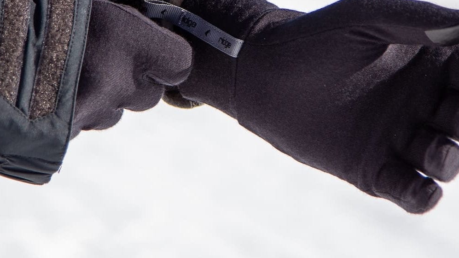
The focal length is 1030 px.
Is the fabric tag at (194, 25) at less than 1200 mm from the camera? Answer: Yes
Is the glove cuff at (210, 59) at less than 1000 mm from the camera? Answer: Yes
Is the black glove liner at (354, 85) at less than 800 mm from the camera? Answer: Yes
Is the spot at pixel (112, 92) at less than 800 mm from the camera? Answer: Yes
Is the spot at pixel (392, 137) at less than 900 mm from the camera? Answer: Yes
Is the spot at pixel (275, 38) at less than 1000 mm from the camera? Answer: Yes
